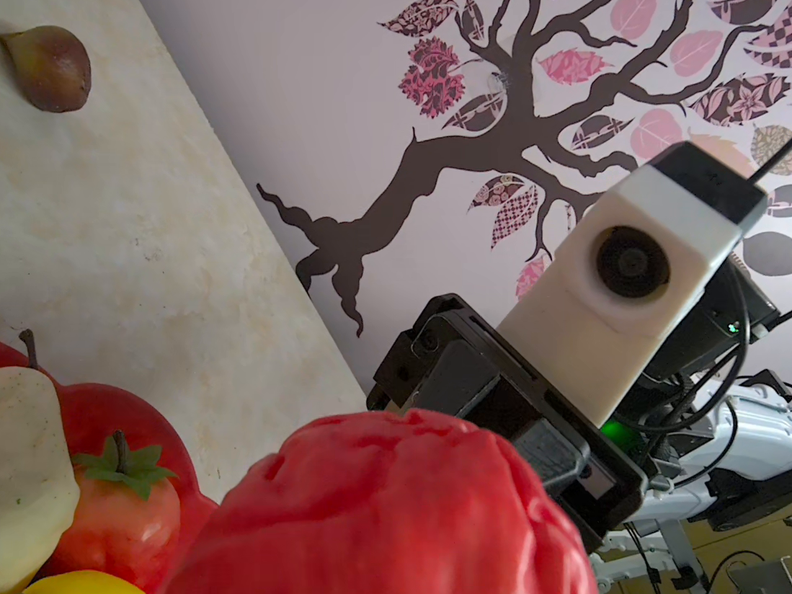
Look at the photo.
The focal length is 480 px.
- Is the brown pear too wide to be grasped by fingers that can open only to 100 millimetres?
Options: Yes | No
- No
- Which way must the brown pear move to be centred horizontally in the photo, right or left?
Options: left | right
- right
